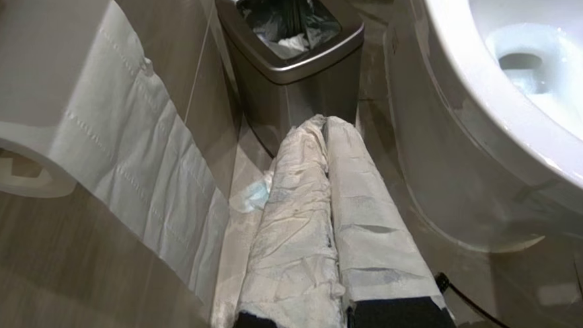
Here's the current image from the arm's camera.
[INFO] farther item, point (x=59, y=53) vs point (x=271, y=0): point (x=271, y=0)
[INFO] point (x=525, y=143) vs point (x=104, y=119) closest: point (x=104, y=119)
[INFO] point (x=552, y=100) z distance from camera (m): 0.628
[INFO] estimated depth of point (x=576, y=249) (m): 0.749
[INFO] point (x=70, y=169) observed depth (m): 0.193
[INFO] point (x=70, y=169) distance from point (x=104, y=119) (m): 0.040
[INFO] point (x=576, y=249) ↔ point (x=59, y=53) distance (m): 0.841
